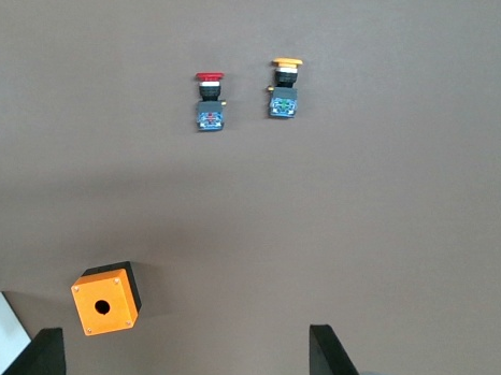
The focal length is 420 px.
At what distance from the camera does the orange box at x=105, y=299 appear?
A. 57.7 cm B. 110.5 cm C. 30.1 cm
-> A. 57.7 cm
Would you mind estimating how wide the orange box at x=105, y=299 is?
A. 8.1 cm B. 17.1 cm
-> A. 8.1 cm
